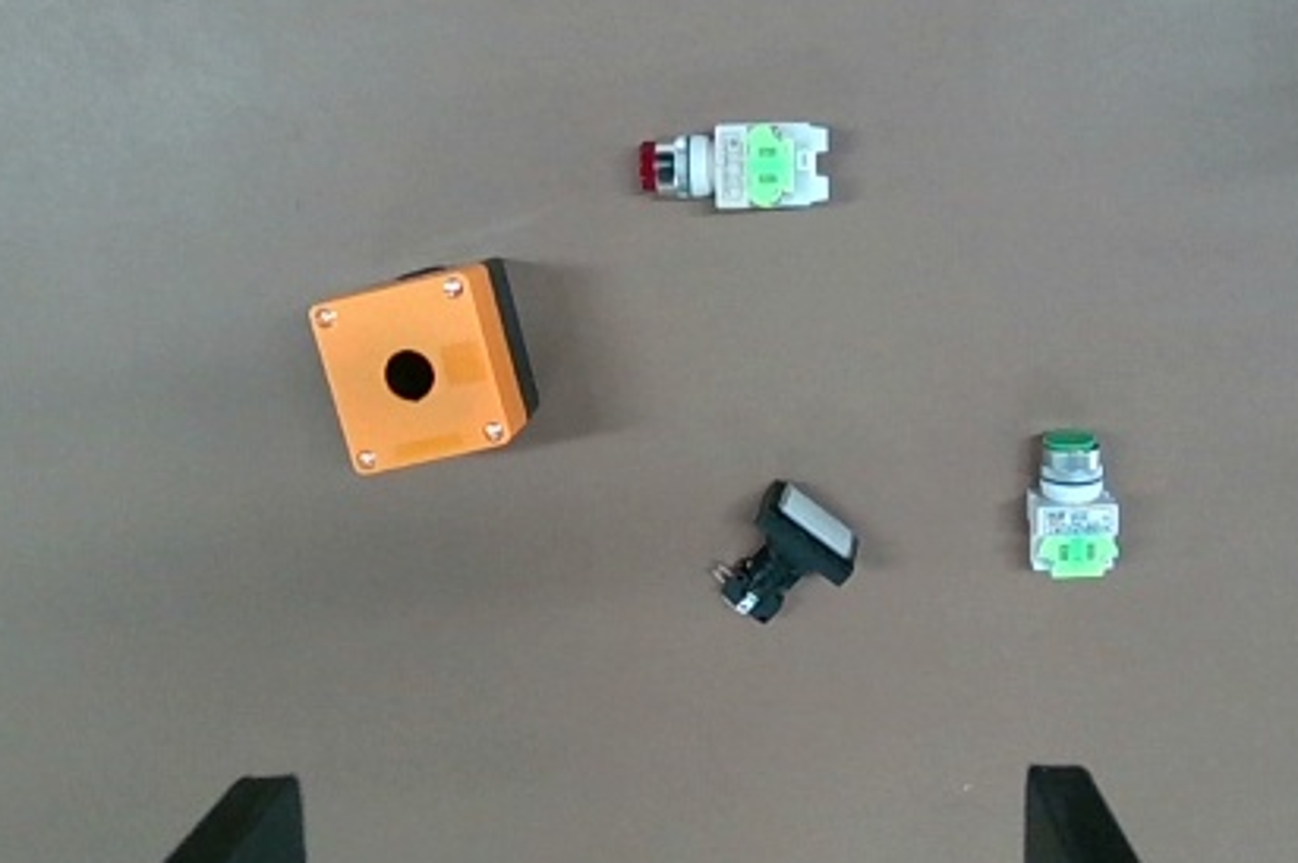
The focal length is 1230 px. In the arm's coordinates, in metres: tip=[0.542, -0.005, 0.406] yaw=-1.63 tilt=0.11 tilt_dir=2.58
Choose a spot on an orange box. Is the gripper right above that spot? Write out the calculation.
Orange box: pixel (420, 351)
Spot straight below the gripper: (776, 301)
Gap right in the image ~ -0.148 m
Gap up in the image ~ -0.010 m
Image right, in the arm's axes = (cos(yaw), sin(yaw)) = (cos(-1.63), sin(-1.63)) = (-0.059, -0.998)
Image up, in the arm's axes = (-sin(yaw), cos(yaw)) = (0.998, -0.059)
Move = gap right * image right + gap up * image up = -0.148 * (-0.059, -0.998) + (-0.010) * (0.998, -0.059) = (-0.001, 0.148) m
New position = tip + move = (0.542, -0.005) + (-0.001, 0.148) = (0.541, 0.143) m
Distance to move = sqrt((-0.001)**2 + 0.148**2) = 0.148 m
Lined up (within 0.02 m)? 0.148 >= 0.02, so no
